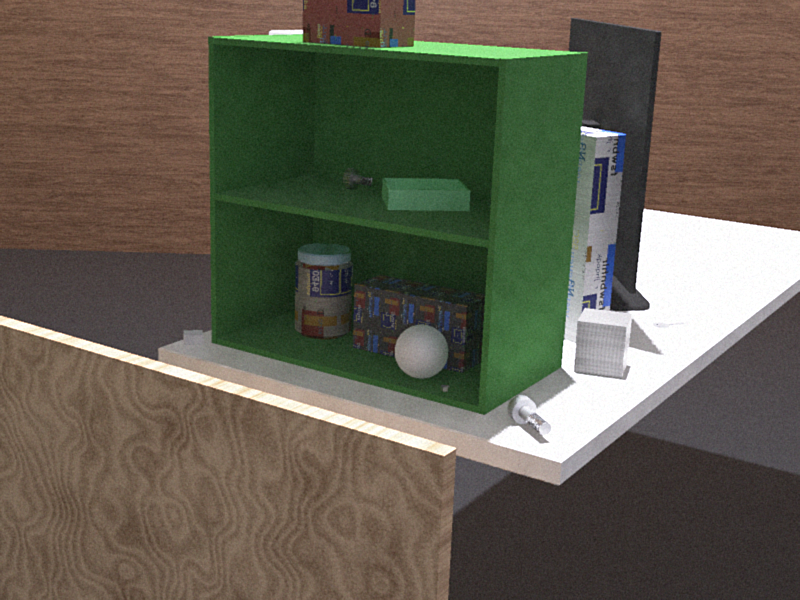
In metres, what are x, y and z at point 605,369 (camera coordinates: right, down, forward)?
(0.267, 0.090, 1.426)

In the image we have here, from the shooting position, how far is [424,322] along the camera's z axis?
4.621 feet

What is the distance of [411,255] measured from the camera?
5.088 feet

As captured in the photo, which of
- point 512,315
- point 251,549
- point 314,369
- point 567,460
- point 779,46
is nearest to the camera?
point 251,549

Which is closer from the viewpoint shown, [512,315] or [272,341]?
[512,315]

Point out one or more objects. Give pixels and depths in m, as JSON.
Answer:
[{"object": "ball", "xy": [421, 351], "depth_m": 1.334}, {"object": "box", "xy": [418, 306], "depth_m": 1.408}]

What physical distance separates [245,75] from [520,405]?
572mm

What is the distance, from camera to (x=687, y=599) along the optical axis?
220.6cm

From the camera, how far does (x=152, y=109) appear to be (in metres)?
4.64

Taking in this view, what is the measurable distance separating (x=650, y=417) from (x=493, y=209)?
2.07 meters

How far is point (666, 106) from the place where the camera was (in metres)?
4.70

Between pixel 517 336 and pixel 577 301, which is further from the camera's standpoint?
pixel 577 301

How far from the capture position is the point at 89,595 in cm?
122.8

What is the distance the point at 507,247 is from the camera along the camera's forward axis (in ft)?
4.12

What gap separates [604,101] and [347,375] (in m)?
0.65

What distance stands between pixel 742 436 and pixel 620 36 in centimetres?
172.7

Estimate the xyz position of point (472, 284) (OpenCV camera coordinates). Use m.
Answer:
(0.099, -0.021, 1.507)

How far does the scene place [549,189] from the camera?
1324 mm
